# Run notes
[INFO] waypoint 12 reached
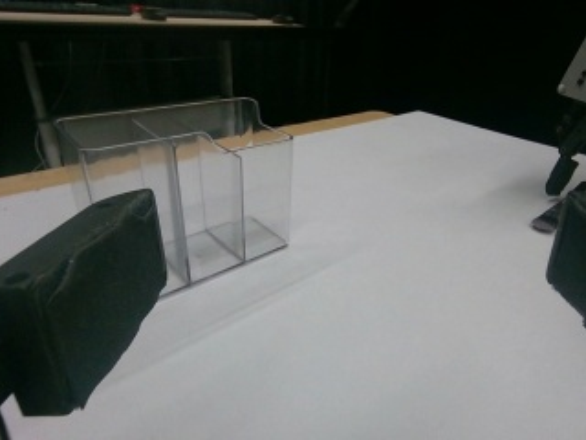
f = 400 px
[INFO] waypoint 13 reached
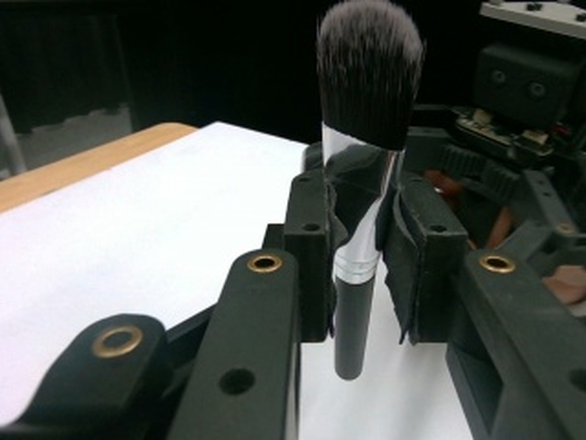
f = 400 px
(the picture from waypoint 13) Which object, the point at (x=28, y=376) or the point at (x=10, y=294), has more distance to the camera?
The point at (x=10, y=294)

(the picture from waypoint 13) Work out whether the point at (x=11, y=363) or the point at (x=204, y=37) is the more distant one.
The point at (x=204, y=37)

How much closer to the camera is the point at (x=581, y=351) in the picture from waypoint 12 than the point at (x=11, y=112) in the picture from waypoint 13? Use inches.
73.4 inches

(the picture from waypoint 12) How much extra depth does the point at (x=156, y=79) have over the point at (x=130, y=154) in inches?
69.5 inches

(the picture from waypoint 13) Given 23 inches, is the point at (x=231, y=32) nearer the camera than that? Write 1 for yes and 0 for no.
0

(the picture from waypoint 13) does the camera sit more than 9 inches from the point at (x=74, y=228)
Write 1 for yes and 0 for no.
1

